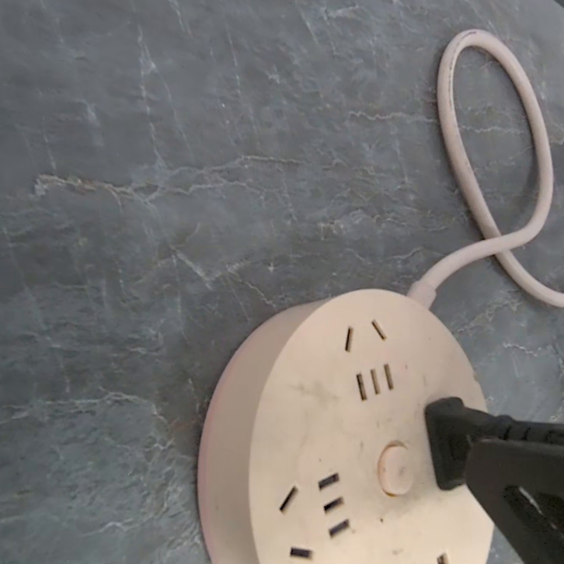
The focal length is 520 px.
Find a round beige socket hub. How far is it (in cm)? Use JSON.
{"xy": [342, 548], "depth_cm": 14.7}
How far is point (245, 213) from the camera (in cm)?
17.7
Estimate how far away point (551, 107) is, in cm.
32.6
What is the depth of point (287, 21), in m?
0.20
